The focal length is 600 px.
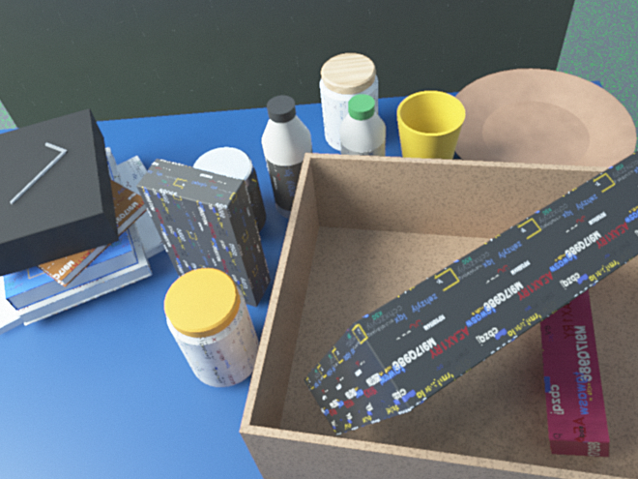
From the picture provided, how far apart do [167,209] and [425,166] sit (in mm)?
262

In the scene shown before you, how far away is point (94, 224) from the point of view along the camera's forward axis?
24.35 inches

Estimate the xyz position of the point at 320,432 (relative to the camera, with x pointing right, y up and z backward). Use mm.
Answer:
(1, -181, -575)

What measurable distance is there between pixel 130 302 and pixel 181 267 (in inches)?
3.13

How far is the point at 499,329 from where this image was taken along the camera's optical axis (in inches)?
13.42

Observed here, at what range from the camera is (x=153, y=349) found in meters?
0.645

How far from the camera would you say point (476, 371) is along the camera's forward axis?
23.61 inches

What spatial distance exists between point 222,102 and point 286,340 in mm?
626

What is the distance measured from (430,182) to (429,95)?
13.6cm

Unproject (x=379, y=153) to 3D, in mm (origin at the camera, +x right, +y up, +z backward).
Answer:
(71, 101, -707)

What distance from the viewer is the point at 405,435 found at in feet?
1.859

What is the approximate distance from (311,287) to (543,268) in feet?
1.135

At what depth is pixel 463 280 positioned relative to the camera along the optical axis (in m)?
0.348

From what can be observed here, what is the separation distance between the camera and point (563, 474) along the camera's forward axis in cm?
42.5

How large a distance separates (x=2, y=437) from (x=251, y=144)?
459 mm

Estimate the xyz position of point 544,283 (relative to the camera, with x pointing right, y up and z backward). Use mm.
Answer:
(131, -25, -356)

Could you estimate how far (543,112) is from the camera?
0.810m

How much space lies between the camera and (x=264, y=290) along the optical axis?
0.675m
